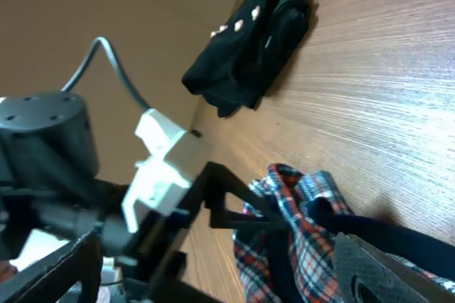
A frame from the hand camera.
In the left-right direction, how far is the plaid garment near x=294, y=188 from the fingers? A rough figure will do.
Right by 6 centimeters
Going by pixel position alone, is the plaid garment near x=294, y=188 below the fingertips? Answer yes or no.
No
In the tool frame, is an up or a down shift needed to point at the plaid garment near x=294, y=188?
Down
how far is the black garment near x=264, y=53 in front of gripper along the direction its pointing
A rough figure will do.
41 centimeters
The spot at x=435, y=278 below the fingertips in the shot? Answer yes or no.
Yes
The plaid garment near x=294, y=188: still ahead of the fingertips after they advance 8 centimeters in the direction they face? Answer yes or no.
Yes
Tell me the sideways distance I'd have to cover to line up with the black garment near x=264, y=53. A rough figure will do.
Right by 6 centimeters
